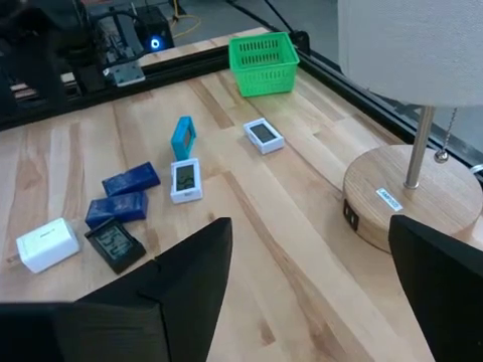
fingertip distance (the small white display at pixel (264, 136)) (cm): 36.0
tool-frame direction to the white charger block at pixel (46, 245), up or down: down
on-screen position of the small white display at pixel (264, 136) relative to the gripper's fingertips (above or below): above
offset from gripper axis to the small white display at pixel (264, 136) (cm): left by 4.4 and down by 4.9
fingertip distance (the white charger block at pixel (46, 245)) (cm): 33.2
